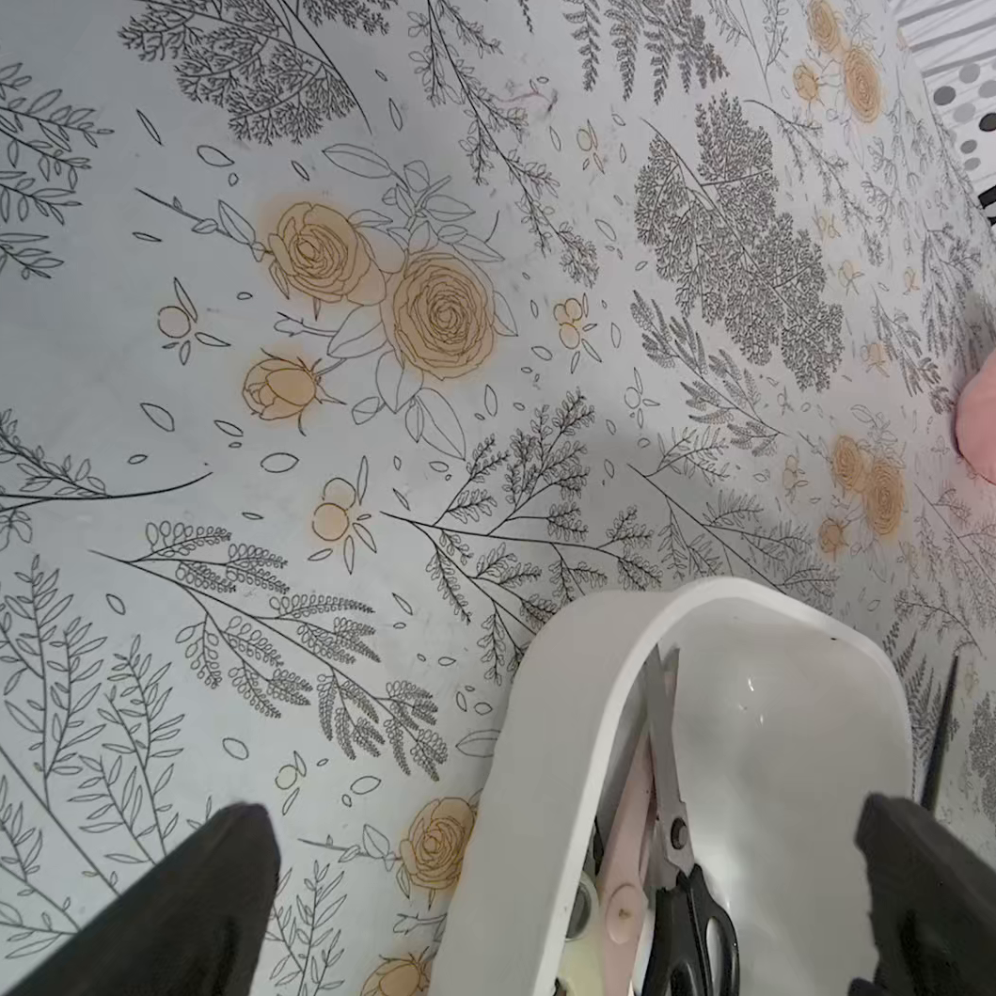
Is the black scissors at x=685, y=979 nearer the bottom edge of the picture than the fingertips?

Yes.

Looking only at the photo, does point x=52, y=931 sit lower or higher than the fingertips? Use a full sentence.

Point x=52, y=931 is lower in the photo.

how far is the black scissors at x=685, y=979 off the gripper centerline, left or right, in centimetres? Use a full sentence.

Seen from the wrist camera, the black scissors at x=685, y=979 is offset from the fingertips by 4.6 centimetres to the right.

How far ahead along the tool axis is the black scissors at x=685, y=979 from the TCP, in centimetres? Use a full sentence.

The remaining forward travel before the fingers are even with the black scissors at x=685, y=979 is 6.3 centimetres.

